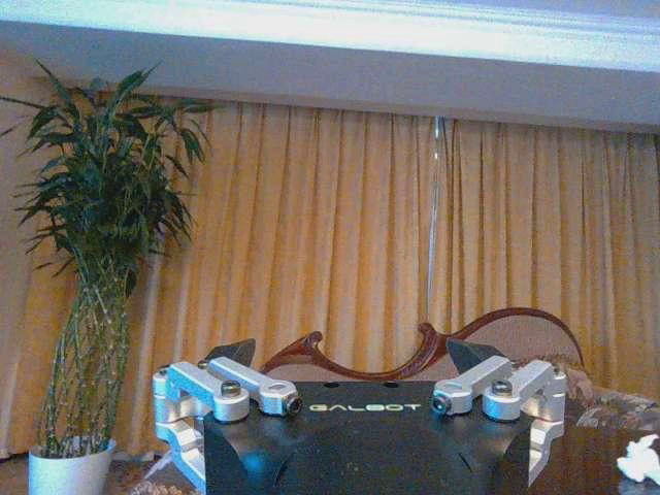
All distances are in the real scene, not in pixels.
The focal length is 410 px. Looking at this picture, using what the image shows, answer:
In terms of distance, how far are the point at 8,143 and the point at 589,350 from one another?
371.0 cm

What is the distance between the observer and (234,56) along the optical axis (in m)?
2.074

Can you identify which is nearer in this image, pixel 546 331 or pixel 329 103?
pixel 546 331

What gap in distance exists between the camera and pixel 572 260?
2.670 metres

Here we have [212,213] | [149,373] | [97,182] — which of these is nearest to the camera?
[97,182]

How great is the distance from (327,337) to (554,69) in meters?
1.895

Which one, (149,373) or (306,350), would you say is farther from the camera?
(149,373)

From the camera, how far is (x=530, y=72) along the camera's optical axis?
204.0cm

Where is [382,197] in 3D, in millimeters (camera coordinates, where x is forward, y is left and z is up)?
(2646, -329, 365)

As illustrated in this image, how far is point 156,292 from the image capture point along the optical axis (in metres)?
2.503

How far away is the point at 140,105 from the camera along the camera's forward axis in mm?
2552

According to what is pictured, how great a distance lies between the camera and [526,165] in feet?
9.022

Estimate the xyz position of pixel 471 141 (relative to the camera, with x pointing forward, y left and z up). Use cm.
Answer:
(275.7, -95.7, 76.3)

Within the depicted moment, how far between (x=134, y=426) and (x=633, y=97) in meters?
3.422

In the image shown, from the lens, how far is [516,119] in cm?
267.0

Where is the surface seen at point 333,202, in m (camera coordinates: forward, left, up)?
(2.629, -0.013, 0.329)

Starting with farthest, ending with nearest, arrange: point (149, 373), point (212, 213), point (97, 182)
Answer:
1. point (212, 213)
2. point (149, 373)
3. point (97, 182)

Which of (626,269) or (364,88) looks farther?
(626,269)

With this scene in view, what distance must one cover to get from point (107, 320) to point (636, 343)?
3.111 meters

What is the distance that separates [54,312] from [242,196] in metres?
1.352

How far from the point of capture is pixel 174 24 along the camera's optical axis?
191.2cm

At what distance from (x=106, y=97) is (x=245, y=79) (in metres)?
0.940

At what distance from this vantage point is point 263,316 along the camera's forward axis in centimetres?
252.7
